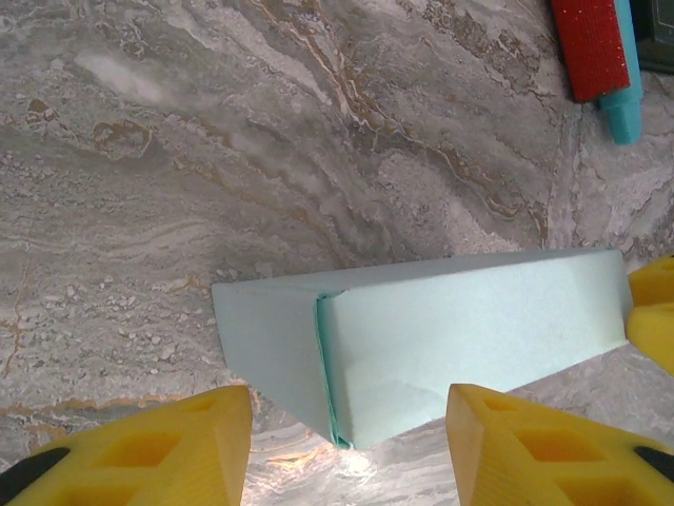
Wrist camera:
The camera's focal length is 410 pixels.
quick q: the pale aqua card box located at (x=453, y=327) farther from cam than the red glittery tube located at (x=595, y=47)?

no

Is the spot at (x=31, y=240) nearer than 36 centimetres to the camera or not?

yes

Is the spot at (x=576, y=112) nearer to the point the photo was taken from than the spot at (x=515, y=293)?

no

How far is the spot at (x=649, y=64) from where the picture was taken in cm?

40.1 centimetres

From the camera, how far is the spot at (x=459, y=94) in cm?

27.9 centimetres

